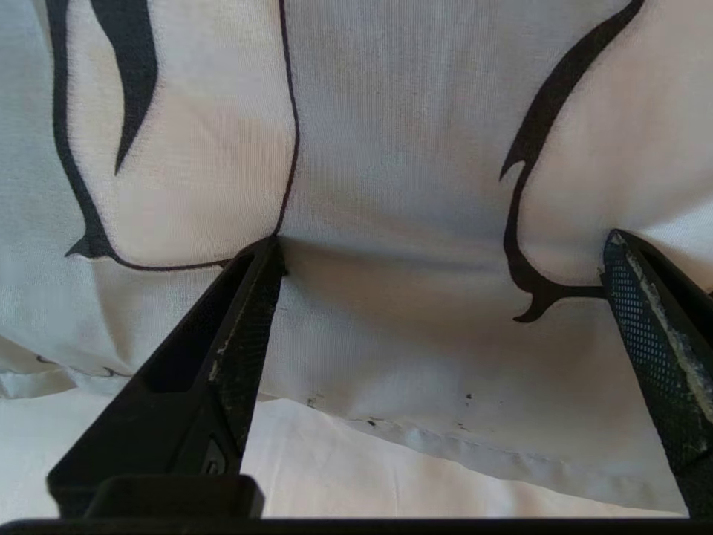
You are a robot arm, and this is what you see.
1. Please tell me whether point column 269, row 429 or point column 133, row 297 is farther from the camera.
point column 269, row 429
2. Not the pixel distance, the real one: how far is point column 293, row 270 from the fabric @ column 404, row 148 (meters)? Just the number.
0.046
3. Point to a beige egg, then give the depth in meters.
Not in the image
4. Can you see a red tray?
No
